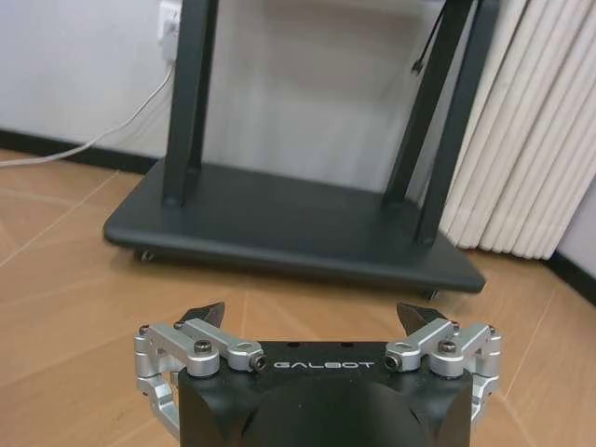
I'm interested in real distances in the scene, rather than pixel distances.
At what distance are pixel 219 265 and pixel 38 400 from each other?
13.75 inches

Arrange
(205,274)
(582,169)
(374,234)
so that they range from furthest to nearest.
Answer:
1. (582,169)
2. (374,234)
3. (205,274)

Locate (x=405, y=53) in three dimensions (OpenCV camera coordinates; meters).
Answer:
(0.288, -0.439, 0.926)

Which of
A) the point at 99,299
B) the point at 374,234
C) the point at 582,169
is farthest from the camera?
the point at 582,169

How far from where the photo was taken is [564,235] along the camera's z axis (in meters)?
1.019

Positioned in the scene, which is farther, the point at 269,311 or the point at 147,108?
the point at 147,108

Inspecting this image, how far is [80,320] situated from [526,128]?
100.6 cm

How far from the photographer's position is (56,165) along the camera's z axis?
0.962 metres

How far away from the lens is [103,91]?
925 mm

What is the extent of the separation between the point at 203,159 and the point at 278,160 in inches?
8.18

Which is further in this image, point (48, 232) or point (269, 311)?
point (48, 232)

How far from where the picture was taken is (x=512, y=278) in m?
0.937

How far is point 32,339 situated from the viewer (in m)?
0.456

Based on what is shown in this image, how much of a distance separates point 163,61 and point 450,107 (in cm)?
68.2

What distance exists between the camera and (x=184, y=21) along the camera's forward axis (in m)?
0.620

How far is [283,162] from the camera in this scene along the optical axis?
102.6 centimetres

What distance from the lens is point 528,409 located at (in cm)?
53.3

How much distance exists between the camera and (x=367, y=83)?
95.4cm

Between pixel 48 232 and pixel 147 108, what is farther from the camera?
pixel 147 108

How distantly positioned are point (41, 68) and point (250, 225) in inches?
27.51

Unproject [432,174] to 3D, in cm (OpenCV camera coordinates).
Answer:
(28.7, -10.4, 74.7)

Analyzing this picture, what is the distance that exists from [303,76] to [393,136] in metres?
0.299

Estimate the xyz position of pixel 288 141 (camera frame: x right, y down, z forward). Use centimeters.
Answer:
(-1.3, -23.2, 100.4)
